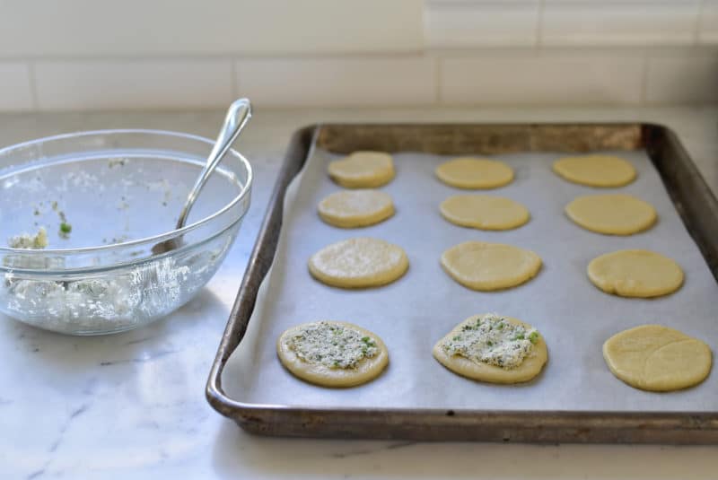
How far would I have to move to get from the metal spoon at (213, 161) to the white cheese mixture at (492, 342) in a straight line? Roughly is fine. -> The real-world distance between the metal spoon at (213, 161) and the white cheese mixture at (492, 342) is approximately 10 inches.
